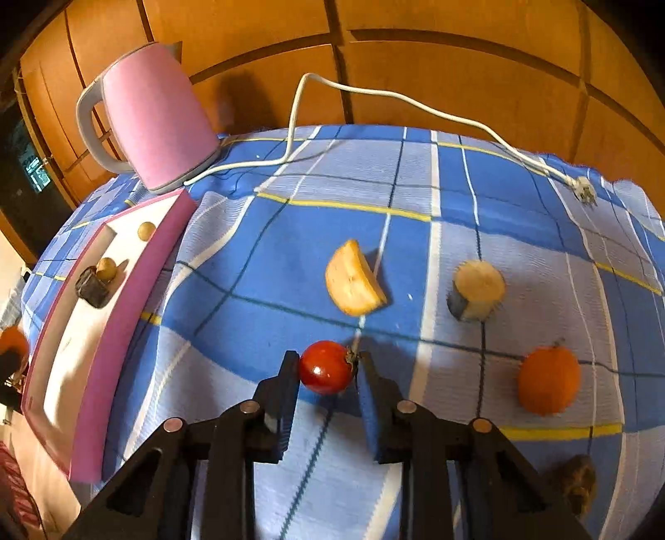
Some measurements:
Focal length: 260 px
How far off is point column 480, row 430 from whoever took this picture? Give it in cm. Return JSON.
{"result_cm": 6}

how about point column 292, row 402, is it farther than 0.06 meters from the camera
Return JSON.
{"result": true}

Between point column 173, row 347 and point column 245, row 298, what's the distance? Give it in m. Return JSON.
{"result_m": 0.06}

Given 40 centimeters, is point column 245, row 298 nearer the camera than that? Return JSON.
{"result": true}

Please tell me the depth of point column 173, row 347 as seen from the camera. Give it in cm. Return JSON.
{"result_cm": 13}

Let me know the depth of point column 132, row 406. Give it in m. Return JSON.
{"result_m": 0.13}

